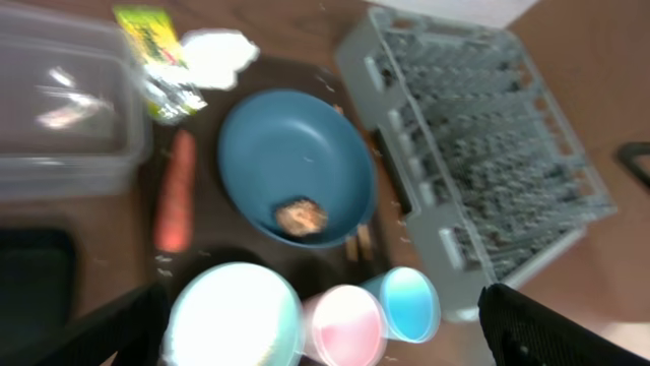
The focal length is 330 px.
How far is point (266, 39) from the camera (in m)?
0.508
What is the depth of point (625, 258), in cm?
76.6
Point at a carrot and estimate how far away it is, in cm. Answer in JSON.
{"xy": [173, 230], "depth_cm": 31.6}
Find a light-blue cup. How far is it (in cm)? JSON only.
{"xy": [402, 289], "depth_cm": 38.5}
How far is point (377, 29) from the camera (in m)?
0.489
